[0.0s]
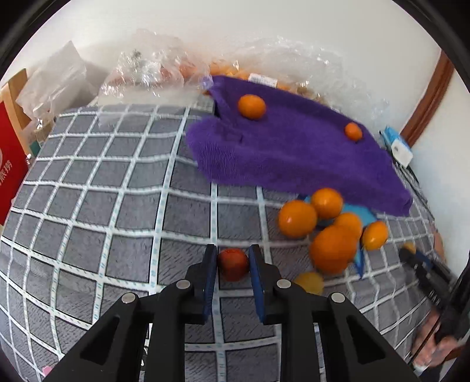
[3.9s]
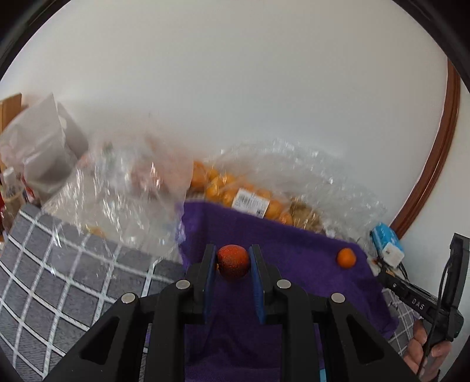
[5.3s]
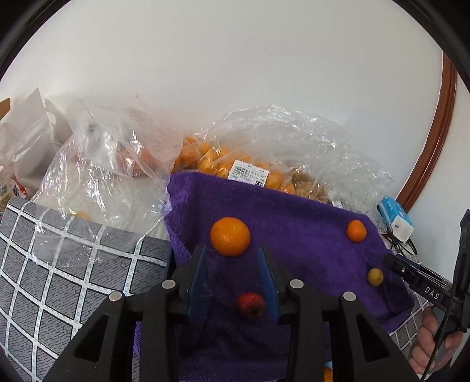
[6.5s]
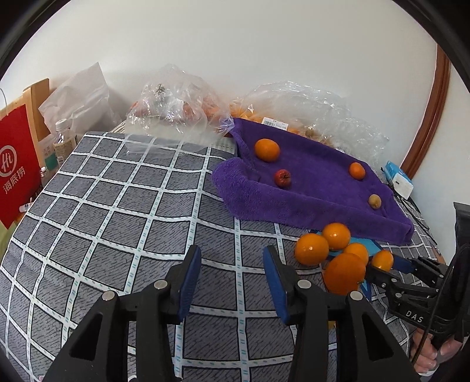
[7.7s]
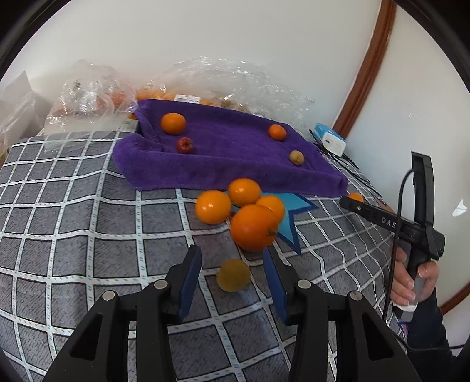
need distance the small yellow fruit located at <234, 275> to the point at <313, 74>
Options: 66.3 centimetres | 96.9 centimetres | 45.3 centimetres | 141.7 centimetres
66.3 centimetres
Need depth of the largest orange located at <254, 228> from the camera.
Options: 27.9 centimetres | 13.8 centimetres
13.8 centimetres
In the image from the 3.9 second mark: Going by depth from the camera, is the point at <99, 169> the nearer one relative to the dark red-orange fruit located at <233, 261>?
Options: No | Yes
No
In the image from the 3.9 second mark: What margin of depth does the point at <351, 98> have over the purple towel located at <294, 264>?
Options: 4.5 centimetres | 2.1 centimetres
4.5 centimetres
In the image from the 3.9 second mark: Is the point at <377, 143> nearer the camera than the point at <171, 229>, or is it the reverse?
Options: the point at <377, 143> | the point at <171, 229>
the point at <171, 229>
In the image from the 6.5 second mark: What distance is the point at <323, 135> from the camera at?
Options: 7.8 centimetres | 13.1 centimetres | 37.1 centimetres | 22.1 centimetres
37.1 centimetres
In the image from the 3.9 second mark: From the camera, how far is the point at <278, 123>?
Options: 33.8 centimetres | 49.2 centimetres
33.8 centimetres
